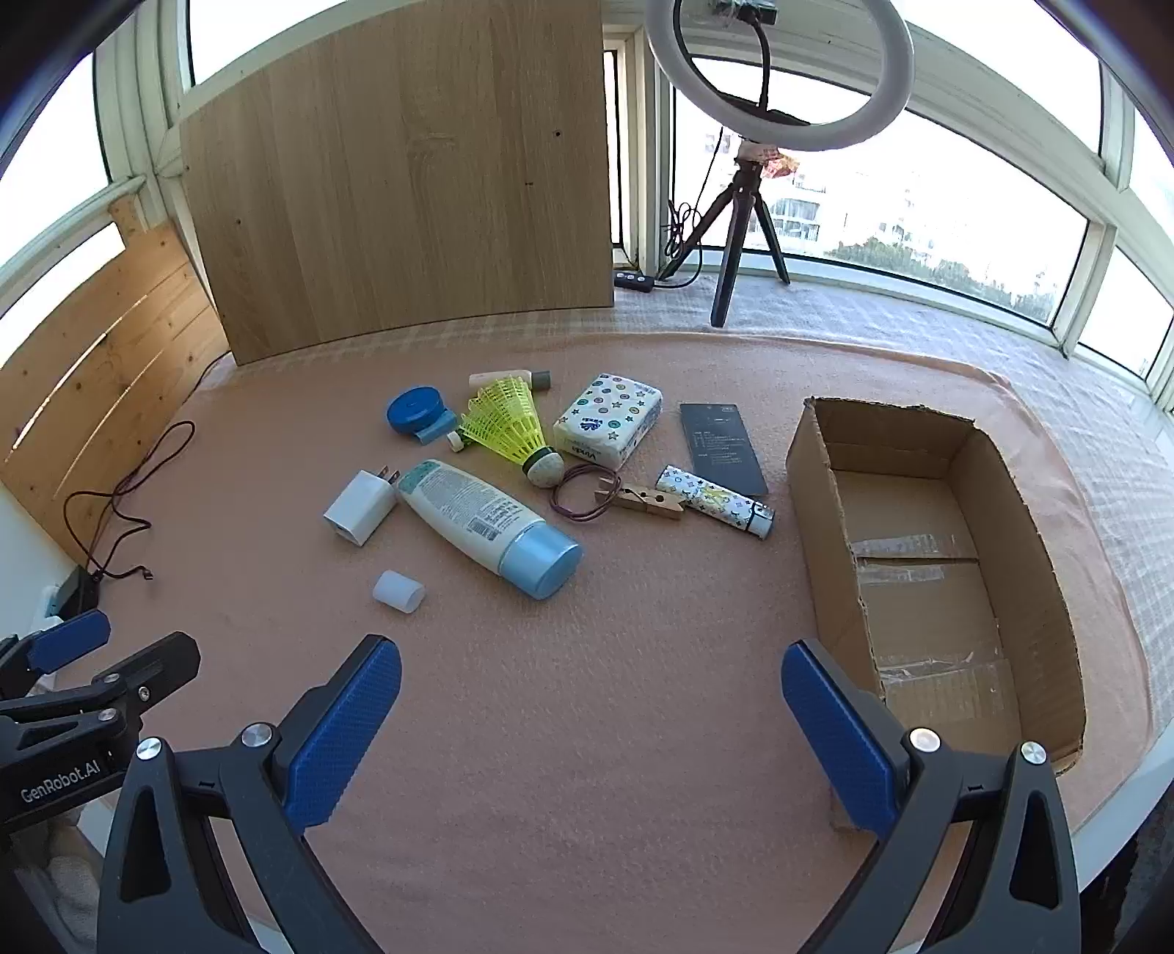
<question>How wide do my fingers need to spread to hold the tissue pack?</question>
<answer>Around 0.059m</answer>
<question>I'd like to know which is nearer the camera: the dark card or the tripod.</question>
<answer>The dark card</answer>
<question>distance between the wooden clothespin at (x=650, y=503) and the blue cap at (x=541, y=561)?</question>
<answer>Around 0.084m</answer>
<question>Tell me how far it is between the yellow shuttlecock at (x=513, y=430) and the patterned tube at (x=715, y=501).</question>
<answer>Around 0.143m</answer>
